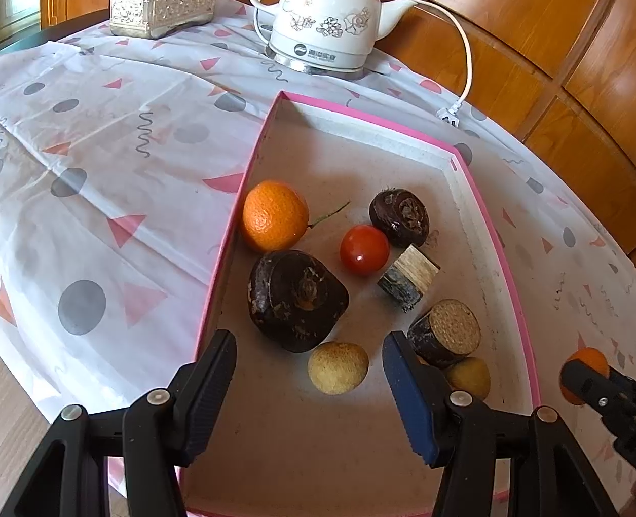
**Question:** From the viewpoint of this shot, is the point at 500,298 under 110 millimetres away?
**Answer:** No.

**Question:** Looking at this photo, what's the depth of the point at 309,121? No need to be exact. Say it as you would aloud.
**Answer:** Two hundred sixty-one millimetres.

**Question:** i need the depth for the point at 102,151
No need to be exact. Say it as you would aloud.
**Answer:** One hundred eighty-five millimetres.

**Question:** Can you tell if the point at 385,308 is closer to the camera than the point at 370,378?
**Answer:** No.

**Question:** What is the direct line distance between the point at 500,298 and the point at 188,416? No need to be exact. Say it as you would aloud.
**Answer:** Two hundred four millimetres.

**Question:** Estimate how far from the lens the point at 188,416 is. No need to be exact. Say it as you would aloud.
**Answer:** Sixty-six millimetres.

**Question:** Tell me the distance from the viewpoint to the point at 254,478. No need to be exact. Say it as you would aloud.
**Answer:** One hundred six millimetres.

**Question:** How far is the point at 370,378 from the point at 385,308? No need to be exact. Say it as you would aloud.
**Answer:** Forty-four millimetres.

